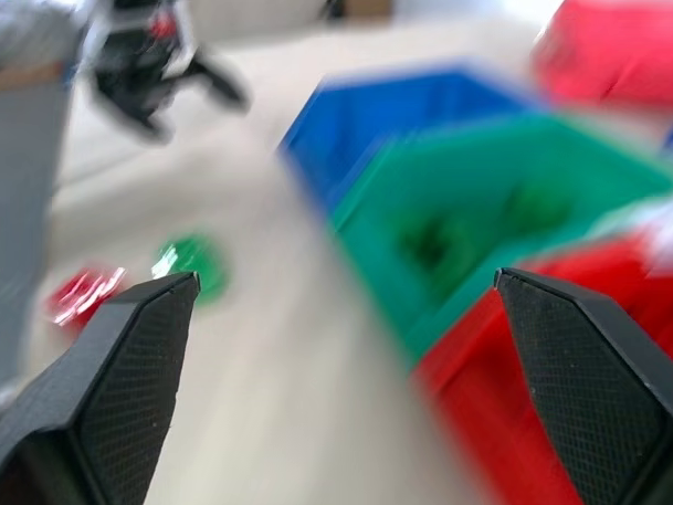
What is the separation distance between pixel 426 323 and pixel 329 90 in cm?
22.1

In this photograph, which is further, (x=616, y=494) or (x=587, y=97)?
(x=587, y=97)

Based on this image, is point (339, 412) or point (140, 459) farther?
point (339, 412)

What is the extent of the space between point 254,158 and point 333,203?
0.539 ft

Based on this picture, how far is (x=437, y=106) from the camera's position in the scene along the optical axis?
1.280ft

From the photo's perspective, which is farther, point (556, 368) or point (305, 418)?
point (305, 418)

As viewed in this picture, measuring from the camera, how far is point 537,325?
87 mm

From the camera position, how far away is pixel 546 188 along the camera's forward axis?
0.965ft

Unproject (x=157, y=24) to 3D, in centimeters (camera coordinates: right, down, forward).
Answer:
(-13.8, -17.6, 33.1)

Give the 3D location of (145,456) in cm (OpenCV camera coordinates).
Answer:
(-3.1, 3.3, 7.0)

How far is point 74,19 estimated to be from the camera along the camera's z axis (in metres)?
0.33

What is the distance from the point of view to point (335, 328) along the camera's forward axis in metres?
0.25

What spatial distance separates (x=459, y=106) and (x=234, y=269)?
0.790 feet

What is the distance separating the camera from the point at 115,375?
0.06 m

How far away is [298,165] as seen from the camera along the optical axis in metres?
0.34

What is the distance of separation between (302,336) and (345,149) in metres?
0.19

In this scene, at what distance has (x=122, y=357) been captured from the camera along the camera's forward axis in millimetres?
64

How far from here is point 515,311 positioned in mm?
96

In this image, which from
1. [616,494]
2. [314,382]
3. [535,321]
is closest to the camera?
[616,494]

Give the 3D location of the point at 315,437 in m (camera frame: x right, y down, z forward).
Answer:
(-0.010, 0.086, 0.204)

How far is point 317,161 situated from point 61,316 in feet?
0.64

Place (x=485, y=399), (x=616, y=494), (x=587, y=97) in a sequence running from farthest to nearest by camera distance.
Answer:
1. (x=587, y=97)
2. (x=485, y=399)
3. (x=616, y=494)

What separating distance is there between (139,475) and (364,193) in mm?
212
